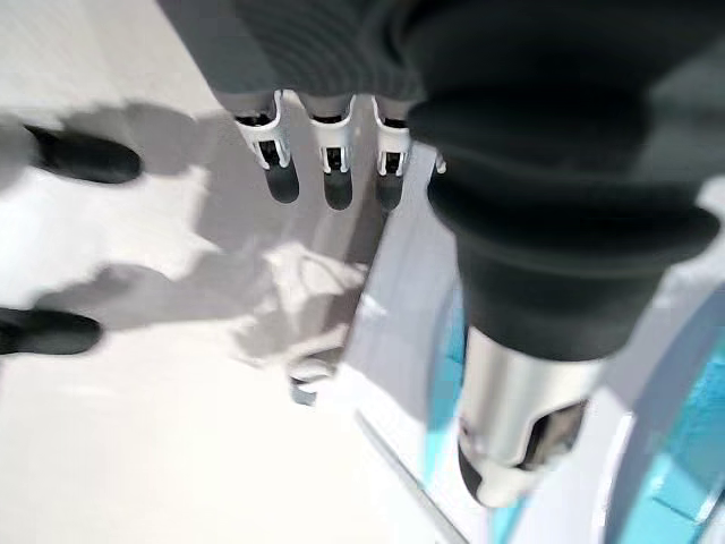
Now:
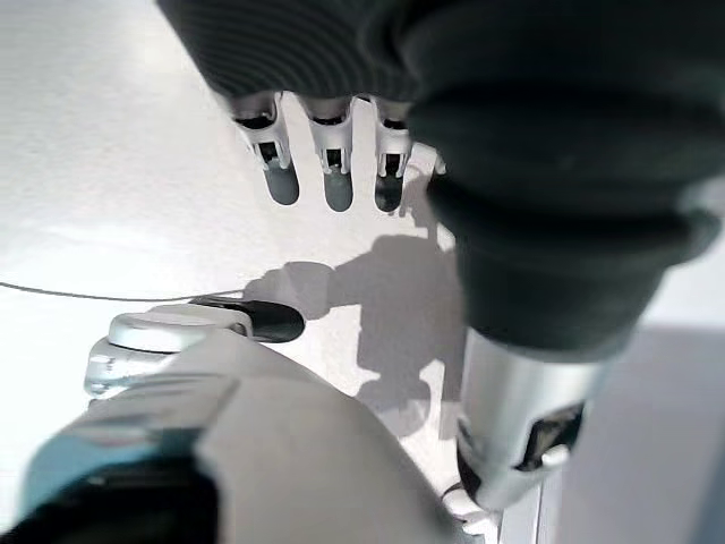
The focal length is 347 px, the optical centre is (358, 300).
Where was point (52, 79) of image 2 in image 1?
out of view
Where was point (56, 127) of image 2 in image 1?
out of view
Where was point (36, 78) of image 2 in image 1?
out of view
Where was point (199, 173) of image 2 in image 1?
out of view
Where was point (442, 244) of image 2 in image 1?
hidden
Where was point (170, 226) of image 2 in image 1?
out of view
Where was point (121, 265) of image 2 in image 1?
out of view
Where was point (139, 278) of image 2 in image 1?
out of view
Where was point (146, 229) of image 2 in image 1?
out of view
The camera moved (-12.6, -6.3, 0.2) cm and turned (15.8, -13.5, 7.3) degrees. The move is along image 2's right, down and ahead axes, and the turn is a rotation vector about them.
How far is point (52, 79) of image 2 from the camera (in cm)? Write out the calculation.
Same point in image 1: out of view, so can't triangulate
Depth ~ 58.2 cm
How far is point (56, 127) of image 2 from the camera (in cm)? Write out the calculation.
Same point in image 1: out of view, so can't triangulate
Depth ~ 58.8 cm
